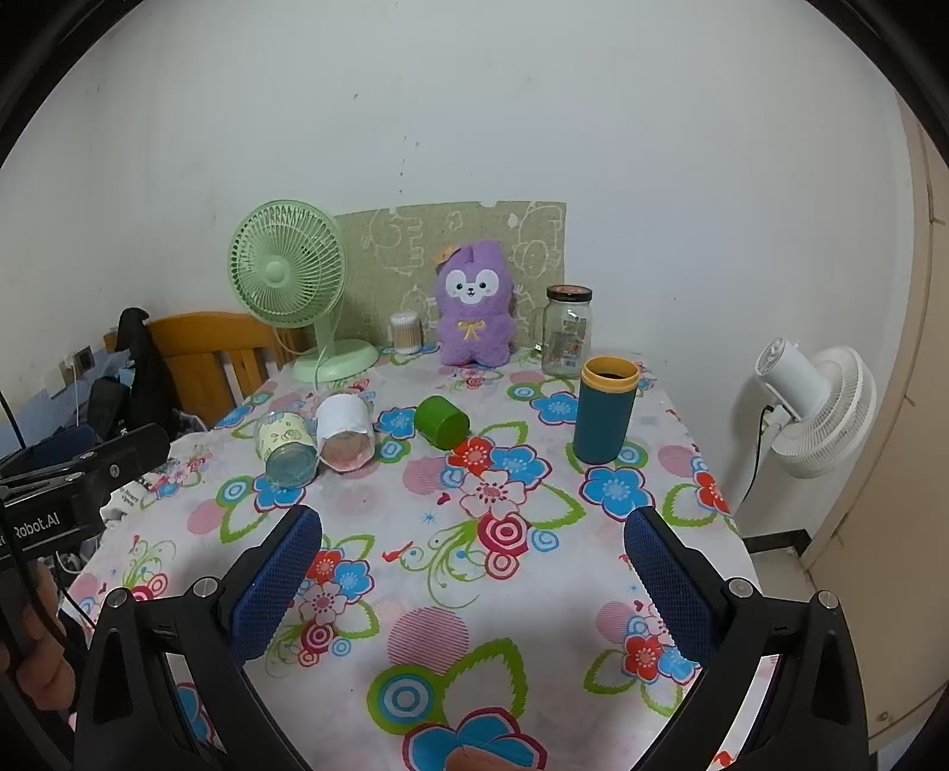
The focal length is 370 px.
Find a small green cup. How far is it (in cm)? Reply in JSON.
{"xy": [440, 421], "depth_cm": 40.4}
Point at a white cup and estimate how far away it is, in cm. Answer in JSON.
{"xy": [346, 433], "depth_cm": 36.4}
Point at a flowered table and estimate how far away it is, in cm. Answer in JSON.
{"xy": [475, 593], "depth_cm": 25.9}
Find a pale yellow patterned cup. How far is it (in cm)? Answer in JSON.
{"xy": [286, 443], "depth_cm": 34.4}
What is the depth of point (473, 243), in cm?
62.9
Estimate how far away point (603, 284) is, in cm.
63.2
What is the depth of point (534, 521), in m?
0.324
